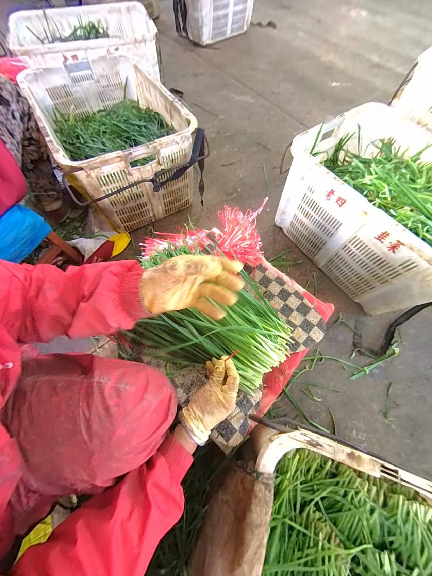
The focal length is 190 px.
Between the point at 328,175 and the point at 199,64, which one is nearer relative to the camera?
the point at 328,175

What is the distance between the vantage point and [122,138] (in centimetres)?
79.4

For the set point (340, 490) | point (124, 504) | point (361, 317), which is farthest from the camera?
point (361, 317)

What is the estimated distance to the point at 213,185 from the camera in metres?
1.053

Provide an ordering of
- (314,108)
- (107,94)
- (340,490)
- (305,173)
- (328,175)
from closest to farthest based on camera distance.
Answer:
(340,490), (328,175), (305,173), (107,94), (314,108)

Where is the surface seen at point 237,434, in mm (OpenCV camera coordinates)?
(42, 285, 380)

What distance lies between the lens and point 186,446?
0.930 ft

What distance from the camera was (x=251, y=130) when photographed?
1244mm

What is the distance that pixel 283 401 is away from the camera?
668 millimetres

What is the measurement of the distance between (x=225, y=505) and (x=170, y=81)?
7.263ft

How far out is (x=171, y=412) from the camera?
26.9cm

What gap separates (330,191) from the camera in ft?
1.999

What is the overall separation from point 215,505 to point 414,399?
73.3 cm

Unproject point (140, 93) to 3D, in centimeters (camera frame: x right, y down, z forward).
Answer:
(-35.7, -92.3, 92.2)

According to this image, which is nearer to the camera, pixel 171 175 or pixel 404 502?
pixel 404 502

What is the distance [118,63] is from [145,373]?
4.435ft

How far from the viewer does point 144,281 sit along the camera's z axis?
0.249 metres

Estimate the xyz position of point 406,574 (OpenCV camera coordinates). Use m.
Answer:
(0.371, 0.559, 0.378)

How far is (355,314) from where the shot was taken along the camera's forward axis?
78.3 cm

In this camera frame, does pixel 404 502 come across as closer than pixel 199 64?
Yes

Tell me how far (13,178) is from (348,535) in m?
1.170

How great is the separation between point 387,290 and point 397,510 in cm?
54.7

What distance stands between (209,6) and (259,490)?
2689 millimetres
